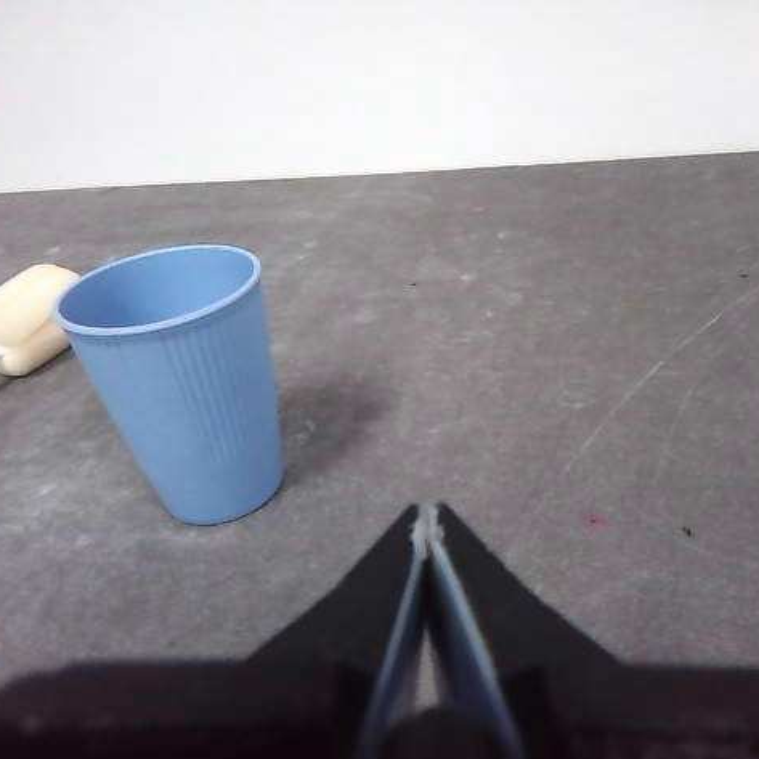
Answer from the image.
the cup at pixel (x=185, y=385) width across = 0.067 m
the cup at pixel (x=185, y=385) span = 0.121 m
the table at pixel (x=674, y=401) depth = 0.363 m
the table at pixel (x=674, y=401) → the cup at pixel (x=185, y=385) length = 0.234 m
